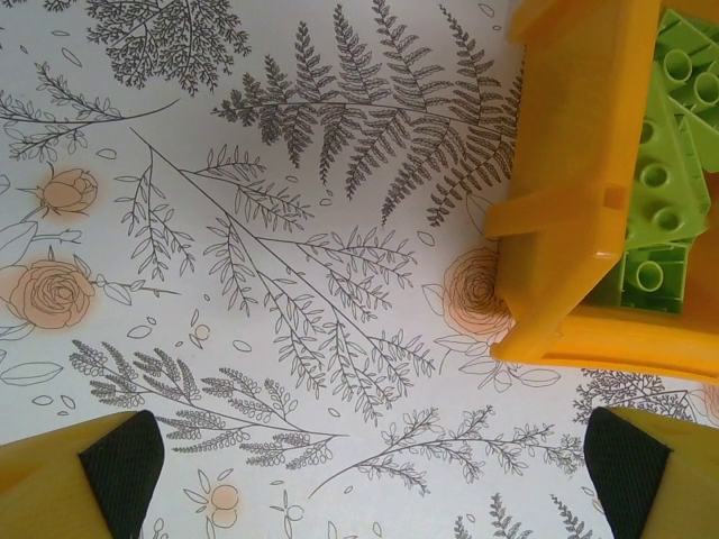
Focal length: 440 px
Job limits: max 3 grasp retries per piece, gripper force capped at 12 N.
Query: How far is the worktop @ (281, 168) away from the spot at (83, 320) in centimetres? Leave out the unit.
Result: 9.7
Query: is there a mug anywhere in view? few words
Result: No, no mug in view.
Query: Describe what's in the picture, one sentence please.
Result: A yellow-orange plastic bin holding green studded plastic pieces sits on a white surface printed with ferns and flowers, with two gripper fingers at the lower corners.
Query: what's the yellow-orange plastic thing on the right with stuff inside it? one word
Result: Bin
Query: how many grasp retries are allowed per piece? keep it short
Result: 3 retries
Query: Say the depth of the spot at (83, 320). I need it in centimetres. Leave out the unit.
Result: 16.7
